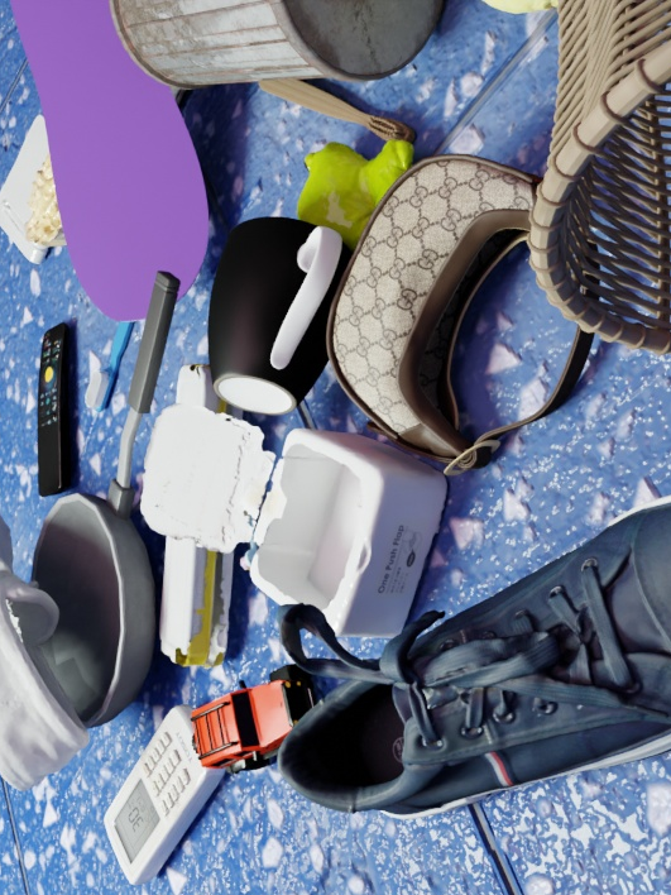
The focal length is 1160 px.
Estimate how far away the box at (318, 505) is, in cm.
70.5
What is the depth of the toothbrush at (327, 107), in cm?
75.6
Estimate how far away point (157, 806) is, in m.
0.815
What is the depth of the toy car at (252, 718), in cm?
73.5
